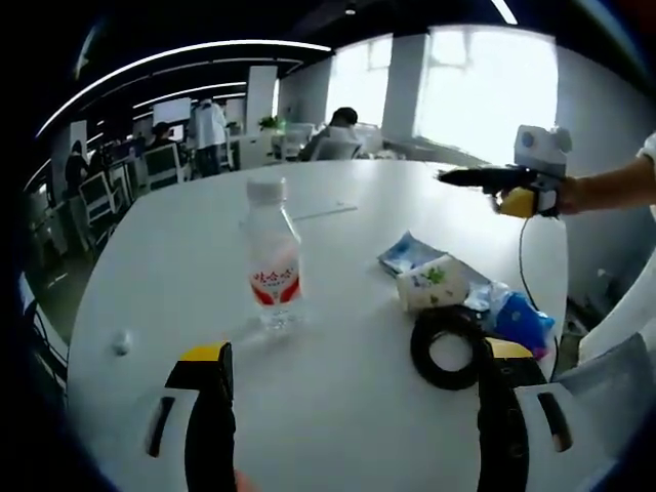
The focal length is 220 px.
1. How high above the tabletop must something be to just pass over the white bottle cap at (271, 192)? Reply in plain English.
Its top is 17.7 cm up.
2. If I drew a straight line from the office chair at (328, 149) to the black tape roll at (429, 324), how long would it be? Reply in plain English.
That's roughly 151.0 cm.
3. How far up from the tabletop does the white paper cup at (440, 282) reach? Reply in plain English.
Its top is 7.6 cm up.
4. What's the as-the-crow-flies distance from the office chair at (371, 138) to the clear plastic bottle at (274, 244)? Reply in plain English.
Around 244.1 cm.
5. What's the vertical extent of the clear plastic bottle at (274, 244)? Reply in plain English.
It's 17.4 cm tall.
